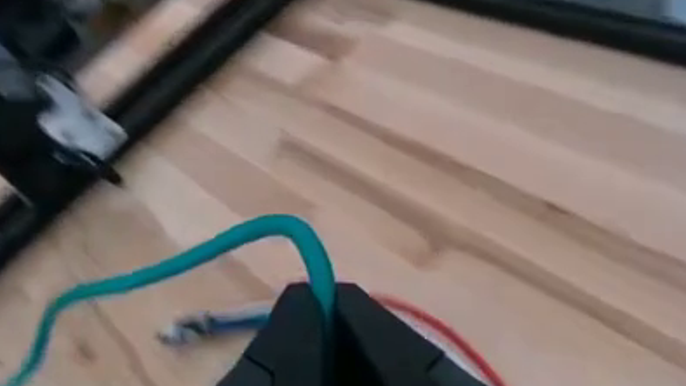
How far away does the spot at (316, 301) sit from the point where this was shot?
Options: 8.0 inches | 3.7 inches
3.7 inches
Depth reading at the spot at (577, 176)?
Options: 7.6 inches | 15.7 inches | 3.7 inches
15.7 inches
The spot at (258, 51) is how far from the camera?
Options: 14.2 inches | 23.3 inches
23.3 inches
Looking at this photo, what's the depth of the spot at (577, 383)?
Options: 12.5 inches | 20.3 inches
12.5 inches
